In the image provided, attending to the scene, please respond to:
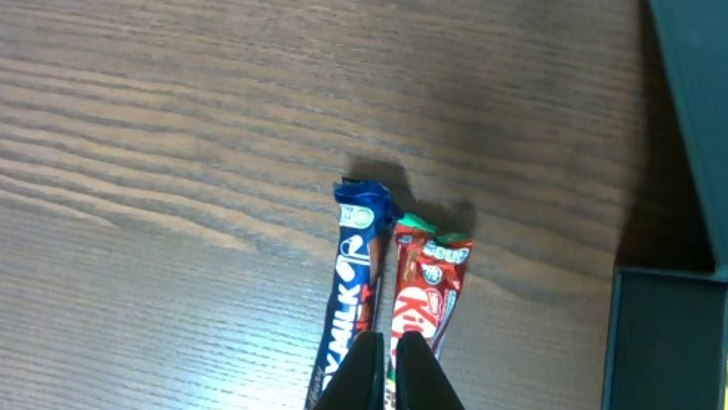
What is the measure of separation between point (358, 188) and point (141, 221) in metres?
0.12

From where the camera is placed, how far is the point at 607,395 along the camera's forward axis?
0.766 feet

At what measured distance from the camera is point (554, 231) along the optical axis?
0.24m

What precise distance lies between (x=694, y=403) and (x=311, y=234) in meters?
0.18

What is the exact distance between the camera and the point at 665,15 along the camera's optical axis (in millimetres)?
226

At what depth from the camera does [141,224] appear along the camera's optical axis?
25.9 cm

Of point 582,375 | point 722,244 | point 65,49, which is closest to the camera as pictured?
point 722,244

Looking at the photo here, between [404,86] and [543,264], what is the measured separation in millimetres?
117

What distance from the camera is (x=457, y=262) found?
21.7 centimetres

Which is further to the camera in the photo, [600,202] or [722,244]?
[600,202]

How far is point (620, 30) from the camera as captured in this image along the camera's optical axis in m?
0.25

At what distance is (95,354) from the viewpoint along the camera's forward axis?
256 mm

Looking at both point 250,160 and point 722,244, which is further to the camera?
point 250,160

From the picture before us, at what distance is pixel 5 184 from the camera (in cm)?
26.7

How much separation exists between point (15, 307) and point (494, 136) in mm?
267

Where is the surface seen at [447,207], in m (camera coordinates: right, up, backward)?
(0.044, -0.001, -0.248)

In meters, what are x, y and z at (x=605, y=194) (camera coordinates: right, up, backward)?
(0.125, 0.005, -0.242)

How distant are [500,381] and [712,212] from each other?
0.413ft

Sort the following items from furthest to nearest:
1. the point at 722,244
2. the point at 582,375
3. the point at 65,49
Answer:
the point at 65,49 → the point at 582,375 → the point at 722,244

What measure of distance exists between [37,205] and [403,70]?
209mm

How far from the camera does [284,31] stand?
261 millimetres

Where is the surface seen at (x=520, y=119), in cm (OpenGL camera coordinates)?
(8.2, 4.5, -24.8)

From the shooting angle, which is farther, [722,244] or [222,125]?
[222,125]
